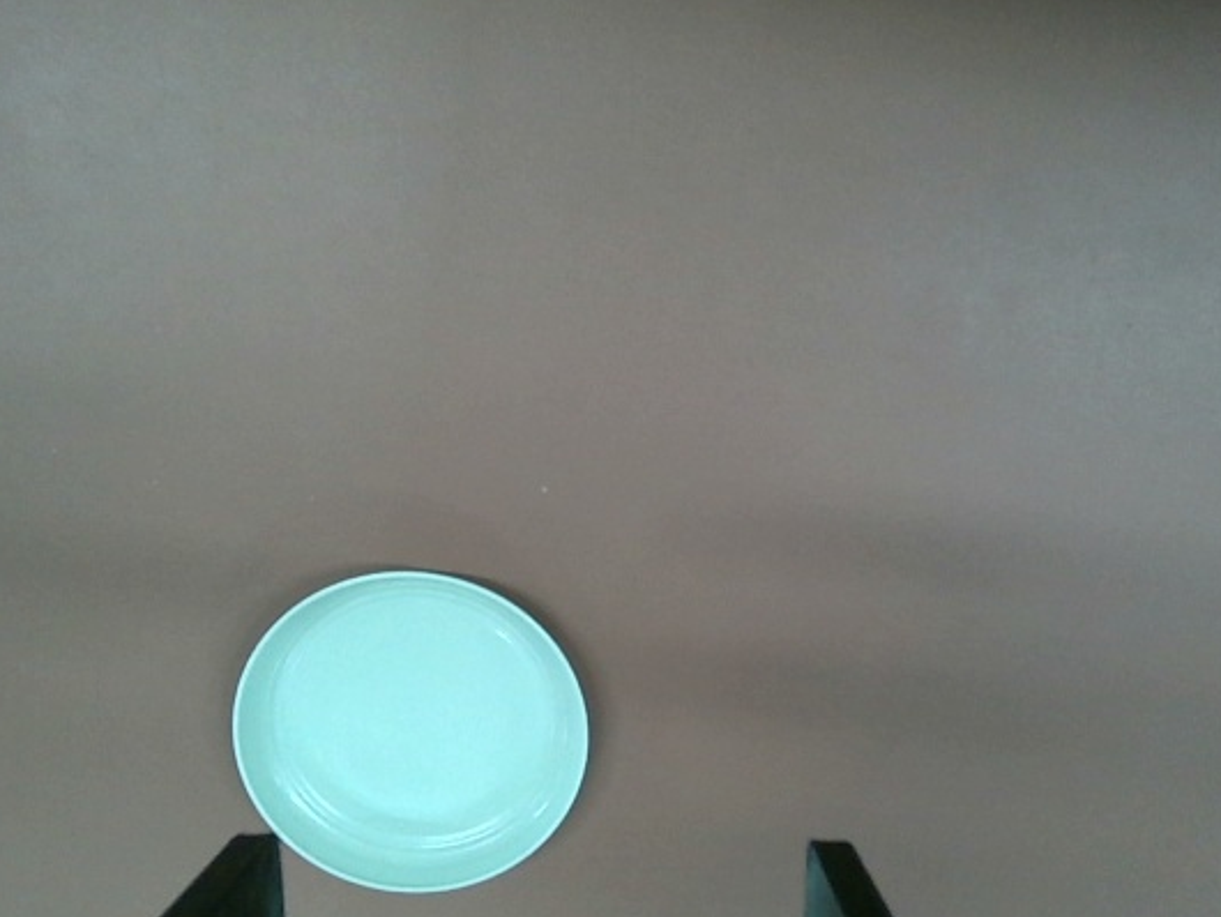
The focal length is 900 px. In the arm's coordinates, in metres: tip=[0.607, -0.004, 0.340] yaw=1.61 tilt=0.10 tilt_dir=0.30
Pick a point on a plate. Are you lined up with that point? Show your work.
Plate: pixel (408, 710)
Spot straight below the gripper: (568, 511)
Gap right in the image ≈ -0.096 m
Gap up in the image ≈ -0.117 m
Image right, in the arm's axes = (cos(yaw), sin(yaw)) = (cos(1.61), sin(1.61)) = (-0.039, 0.999)
Image up, in the arm's axes = (-sin(yaw), cos(yaw)) = (-0.999, -0.039)
Move = gap right * image right + gap up * image up = -0.096 * (-0.039, 0.999) + (-0.117) * (-0.999, -0.039) = (0.121, -0.091) m
New position = tip + move = (0.607, -0.004) + (0.121, -0.091) = (0.728, -0.095) m
Length of the move = sqrt(0.121^2 + (-0.091)^2) = 0.151 m
Lined up (within 0.02 m)? 0.151 >= 0.02, so no
